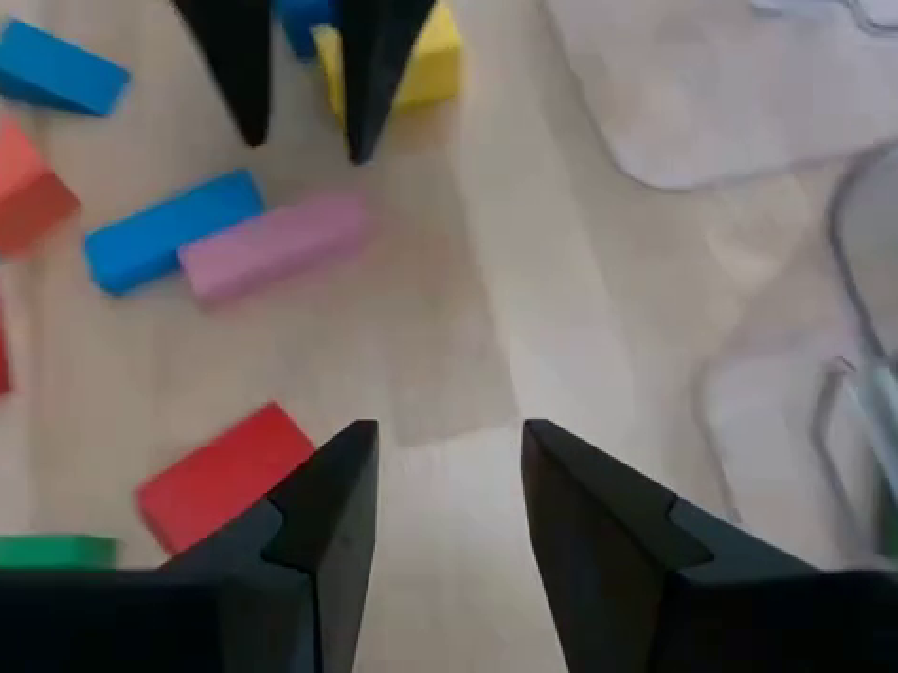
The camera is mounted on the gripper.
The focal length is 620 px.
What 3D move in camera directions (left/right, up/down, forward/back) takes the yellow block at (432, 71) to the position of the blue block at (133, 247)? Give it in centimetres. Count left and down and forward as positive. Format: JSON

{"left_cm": 12, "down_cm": 8, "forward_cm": -2}

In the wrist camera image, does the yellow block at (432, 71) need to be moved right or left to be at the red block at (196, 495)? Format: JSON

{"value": "left"}

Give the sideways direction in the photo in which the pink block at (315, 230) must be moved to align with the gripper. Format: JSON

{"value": "right"}

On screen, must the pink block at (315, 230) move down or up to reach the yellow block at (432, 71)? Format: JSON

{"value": "up"}

